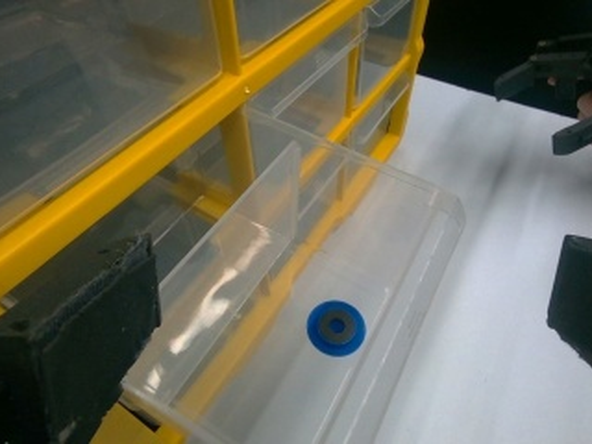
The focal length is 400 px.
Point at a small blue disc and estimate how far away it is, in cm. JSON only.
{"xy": [335, 320], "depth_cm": 20.0}
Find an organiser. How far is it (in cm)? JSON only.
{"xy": [58, 74], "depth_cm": 11.3}
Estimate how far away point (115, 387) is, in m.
0.071
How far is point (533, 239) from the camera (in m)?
0.395
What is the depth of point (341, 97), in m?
0.290
